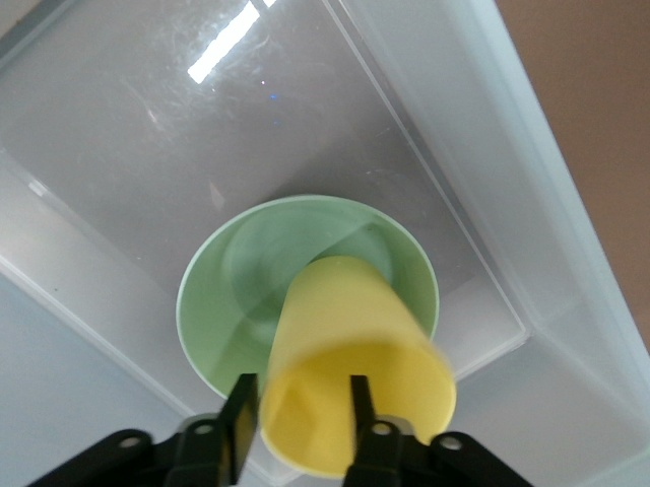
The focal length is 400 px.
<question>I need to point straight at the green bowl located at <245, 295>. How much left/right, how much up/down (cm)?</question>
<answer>left by 3.7 / up by 3.0</answer>
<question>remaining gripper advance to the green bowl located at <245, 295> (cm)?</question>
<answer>6.2</answer>
